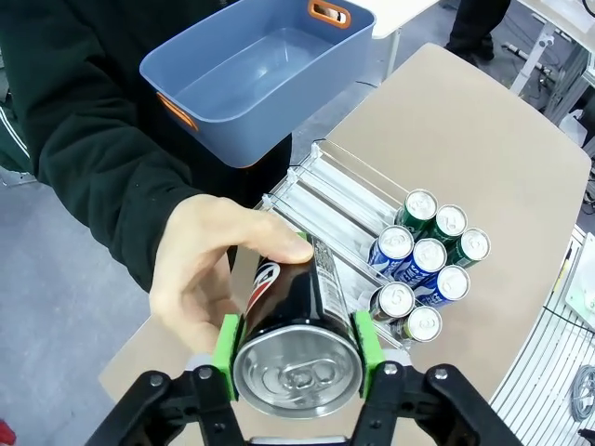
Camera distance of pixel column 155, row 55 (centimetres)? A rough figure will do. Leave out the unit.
37

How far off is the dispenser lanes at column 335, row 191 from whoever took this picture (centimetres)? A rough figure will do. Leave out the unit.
65

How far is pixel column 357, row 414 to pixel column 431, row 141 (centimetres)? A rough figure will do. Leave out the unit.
58

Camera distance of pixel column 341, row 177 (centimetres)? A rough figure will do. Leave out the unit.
66

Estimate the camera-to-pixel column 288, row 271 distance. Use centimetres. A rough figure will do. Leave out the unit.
15

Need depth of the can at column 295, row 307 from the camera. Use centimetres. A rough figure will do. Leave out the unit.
12

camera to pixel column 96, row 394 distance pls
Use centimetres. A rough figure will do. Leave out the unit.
130

